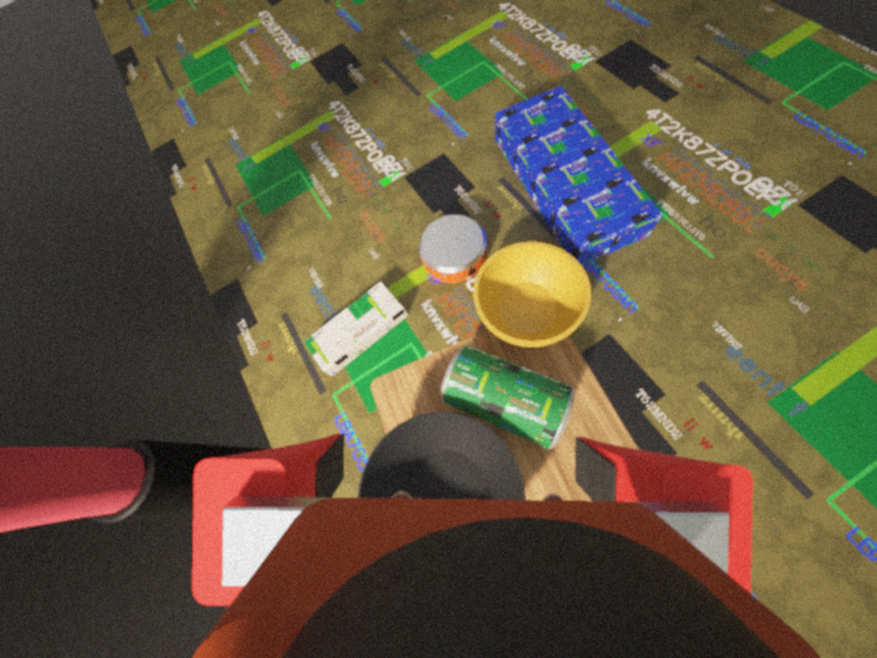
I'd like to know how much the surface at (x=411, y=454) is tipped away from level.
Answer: Roughly 57 degrees.
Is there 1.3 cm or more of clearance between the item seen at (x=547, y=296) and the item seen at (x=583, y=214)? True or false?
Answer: True.
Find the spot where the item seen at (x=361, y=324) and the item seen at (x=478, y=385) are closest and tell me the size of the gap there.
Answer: Roughly 9.2 cm.
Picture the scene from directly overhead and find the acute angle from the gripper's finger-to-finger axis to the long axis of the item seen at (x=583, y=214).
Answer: Roughly 69 degrees.
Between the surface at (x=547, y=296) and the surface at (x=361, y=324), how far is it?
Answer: Roughly 22.7 cm.
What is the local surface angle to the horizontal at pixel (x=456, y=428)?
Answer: Roughly 64 degrees.
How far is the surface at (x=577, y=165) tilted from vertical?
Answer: Roughly 90 degrees.
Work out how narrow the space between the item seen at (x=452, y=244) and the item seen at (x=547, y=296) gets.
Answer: Roughly 1.9 cm.
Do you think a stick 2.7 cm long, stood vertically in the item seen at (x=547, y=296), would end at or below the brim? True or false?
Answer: True.
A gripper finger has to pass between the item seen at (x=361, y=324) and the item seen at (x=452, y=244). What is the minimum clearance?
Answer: Roughly 5.6 cm.
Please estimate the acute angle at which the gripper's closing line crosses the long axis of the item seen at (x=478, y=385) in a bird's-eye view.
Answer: Roughly 24 degrees.
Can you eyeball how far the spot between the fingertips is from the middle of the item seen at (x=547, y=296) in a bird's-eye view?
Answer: Roughly 18.5 cm.
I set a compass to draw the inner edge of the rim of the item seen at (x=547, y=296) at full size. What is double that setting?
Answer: Roughly 11.5 cm.
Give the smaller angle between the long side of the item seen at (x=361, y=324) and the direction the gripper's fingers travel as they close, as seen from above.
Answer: Roughly 40 degrees.
